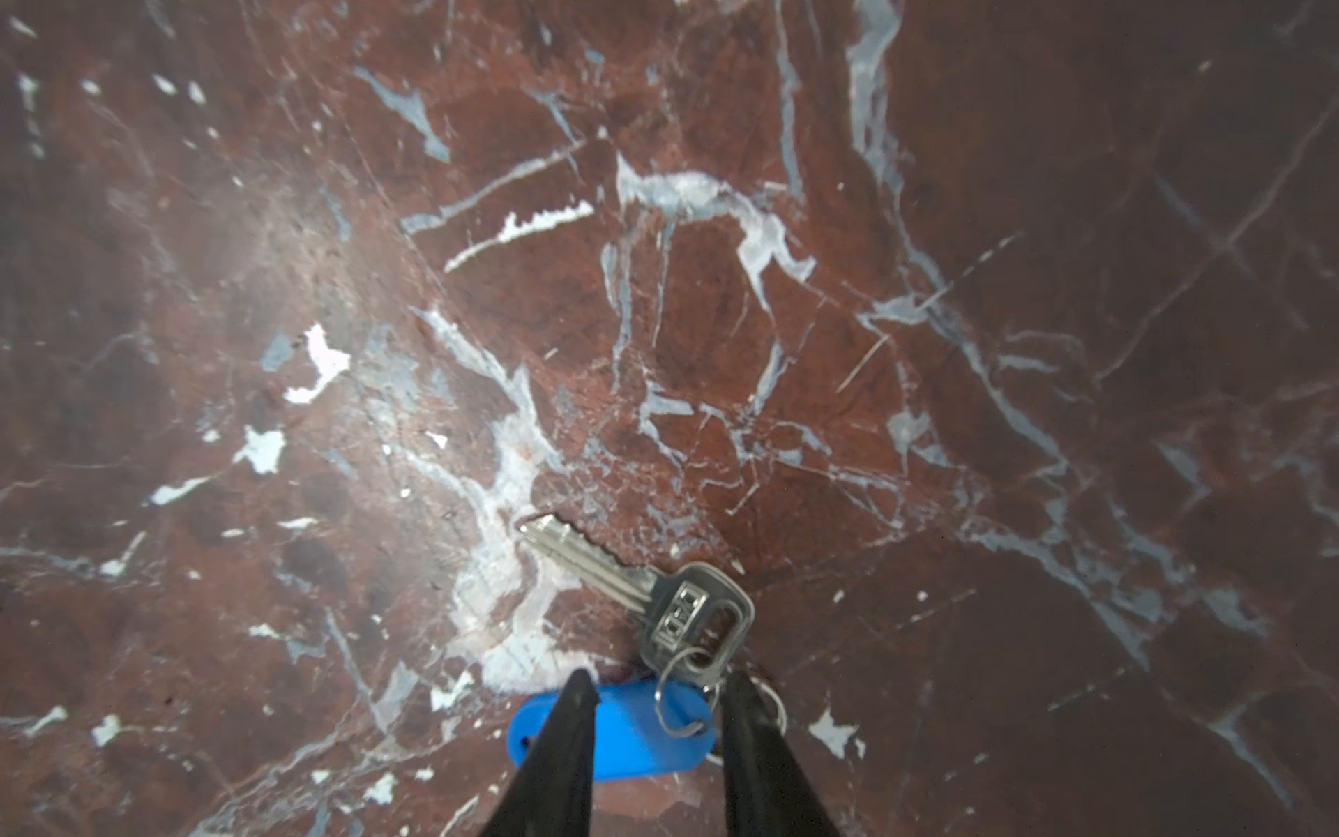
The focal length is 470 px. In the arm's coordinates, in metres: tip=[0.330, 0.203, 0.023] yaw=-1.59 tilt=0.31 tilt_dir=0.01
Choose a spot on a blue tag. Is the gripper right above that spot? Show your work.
Blue tag: pixel (639, 751)
Going straight down, the gripper lands at: (647, 650)
Offset right in the image ≈ -0.003 m
Offset up in the image ≈ -0.022 m
Image right, in the arm's axes = (cos(yaw), sin(yaw)) = (cos(-1.59), sin(-1.59)) = (-0.019, -1.000)
Image up, in the arm's axes = (-sin(yaw), cos(yaw)) = (1.000, -0.019)
Move = offset right × image right + offset up × image up = -0.003 × (-0.019, -1.000) + (-0.022) × (1.000, -0.019) = (-0.022, 0.003) m
Goal = tip + move = (0.330, 0.203) + (-0.022, 0.003) = (0.308, 0.206) m
Length of the move = √((-0.022)² + 0.003²) = 0.022 m
Lined up (within 0.02 m)? 0.022 ≥ 0.02, so no
